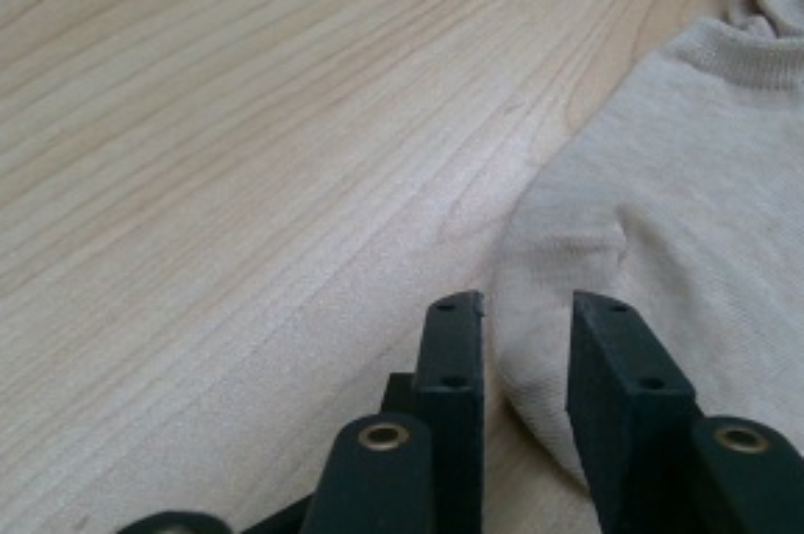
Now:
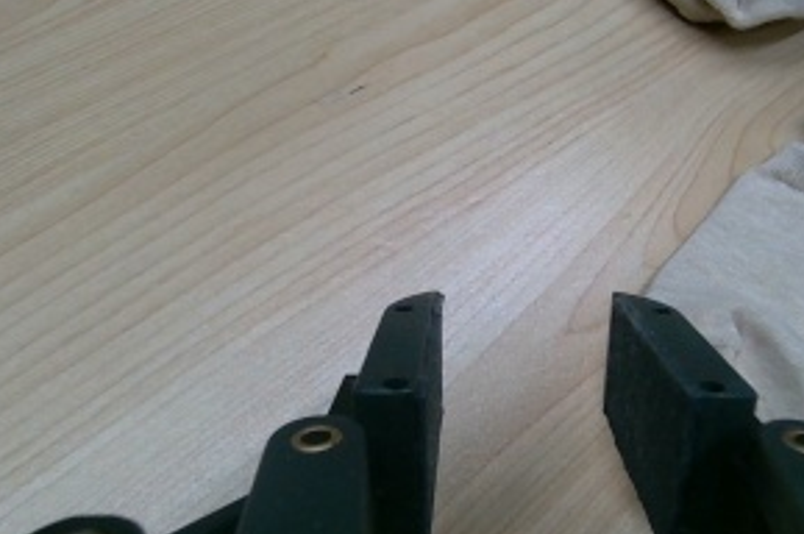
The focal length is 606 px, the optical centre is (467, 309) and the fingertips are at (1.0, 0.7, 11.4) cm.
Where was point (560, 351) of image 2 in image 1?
[430, 263]
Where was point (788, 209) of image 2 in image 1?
[692, 94]
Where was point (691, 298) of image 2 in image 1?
[572, 196]
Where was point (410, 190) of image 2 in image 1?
[261, 88]
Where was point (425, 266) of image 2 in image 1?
[278, 173]
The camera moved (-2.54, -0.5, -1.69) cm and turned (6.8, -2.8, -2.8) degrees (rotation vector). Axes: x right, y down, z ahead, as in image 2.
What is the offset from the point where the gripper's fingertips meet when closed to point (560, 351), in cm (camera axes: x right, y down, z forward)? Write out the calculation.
Match in image 1: (430, 263)
Lens distortion: small
With the camera's turn undone = (430, 263) rotated by (-6.8, 2.8, 2.8) degrees = (460, 334)
Disparity in x = 460 − 560 = -100 px
Pixels from centre = 460 − 467 = -7 px
Depth = (focal length × move right − pixels from centre × move ahead) ÷ disparity = (606 × (-2.54) − (-7) × (-1.69)) ÷ (-100) = (-1539.24 − 11.83) ÷ (-100) = -1551.07 ÷ (-100) = 15.5 cm
Right of the camera = (x − centre x) × depth ÷ focal length = (560 − 467) × 15.5 ÷ 606 = 2.4 cm
Down from the camera = (y − centre y) × depth ÷ focal length = (351 − 309) × 15.5 ÷ 606 = 1.1 cm
From the fingertips = (right, down, depth) − fingertips = (2.4, 1.1, 15.5) − (1.0, 0.7, 11.4) = (1.4, 0.4, 4.1) cm
Between the fingers? no
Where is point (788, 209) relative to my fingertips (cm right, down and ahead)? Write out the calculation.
Match in image 1: (692, 94)
Lens distortion: small
With the camera's turn undone = (692, 94) rotated by (-6.8, 2.8, 2.8) degrees = (727, 180)
Disparity in x = 727 − 788 = -61 px
Pixels from centre = 727 − 467 = 260 px
Depth = (focal length × move right − pixels from centre × move ahead) ÷ disparity = (606 × (-2.54) − 260 × (-1.69)) ÷ (-61) = (-1539.24 − (-439.4)) ÷ (-61) = -1099.84 ÷ (-61) = 18.0 cm
Right of the camera = (x − centre x) × depth ÷ focal length = (788 − 467) × 18.0 ÷ 606 = 9.5 cm
Down from the camera = (y − centre y) × depth ÷ focal length = (209 − 309) × 18.0 ÷ 606 = -3.0 cm
From the fingertips = (right, down, depth) − fingertips = (9.5, -3.0, 18.0) − (1.0, 0.7, 11.4) = (8.5, -3.7, 6.6) cm
Between the fingers? no
